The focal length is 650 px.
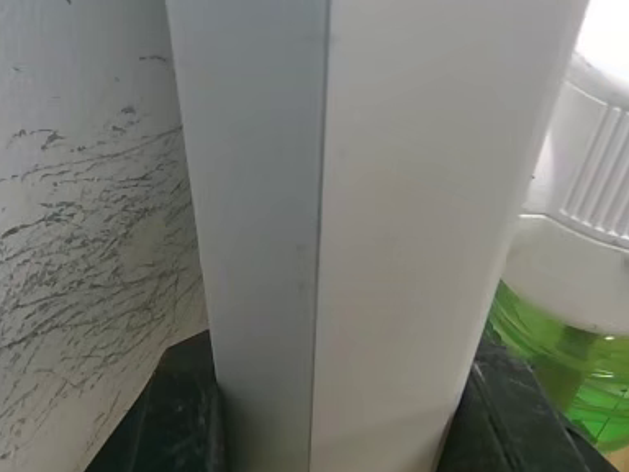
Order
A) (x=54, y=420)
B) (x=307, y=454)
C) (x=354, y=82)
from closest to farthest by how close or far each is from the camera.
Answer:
(x=354, y=82) < (x=307, y=454) < (x=54, y=420)

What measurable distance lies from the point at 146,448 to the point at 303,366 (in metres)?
0.018

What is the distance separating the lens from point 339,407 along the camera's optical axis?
6.8 centimetres

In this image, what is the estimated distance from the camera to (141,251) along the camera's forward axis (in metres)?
0.113

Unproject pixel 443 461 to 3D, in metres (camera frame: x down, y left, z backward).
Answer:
(0.027, -0.015, -0.077)

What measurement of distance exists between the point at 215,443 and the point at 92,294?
0.048m

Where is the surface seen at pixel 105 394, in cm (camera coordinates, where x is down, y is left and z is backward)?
(2.9, 3.9, -11.6)

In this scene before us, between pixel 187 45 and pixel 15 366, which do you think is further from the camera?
pixel 15 366

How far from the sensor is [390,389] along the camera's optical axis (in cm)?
6.7

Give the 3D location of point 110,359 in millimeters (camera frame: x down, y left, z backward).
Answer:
(22, 37, -113)

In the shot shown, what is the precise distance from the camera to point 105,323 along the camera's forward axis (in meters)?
0.109

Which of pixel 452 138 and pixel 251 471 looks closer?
pixel 452 138

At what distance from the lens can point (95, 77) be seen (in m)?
0.089

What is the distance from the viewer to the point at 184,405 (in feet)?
0.223

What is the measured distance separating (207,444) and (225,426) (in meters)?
0.010

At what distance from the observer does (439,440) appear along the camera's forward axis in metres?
0.073

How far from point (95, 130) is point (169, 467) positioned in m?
0.052

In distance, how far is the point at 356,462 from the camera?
0.075 meters

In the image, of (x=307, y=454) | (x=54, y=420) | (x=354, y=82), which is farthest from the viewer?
(x=54, y=420)

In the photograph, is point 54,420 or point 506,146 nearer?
point 506,146

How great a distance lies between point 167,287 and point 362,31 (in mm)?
86

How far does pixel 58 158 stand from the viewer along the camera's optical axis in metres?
0.086

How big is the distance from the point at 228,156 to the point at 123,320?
68 millimetres
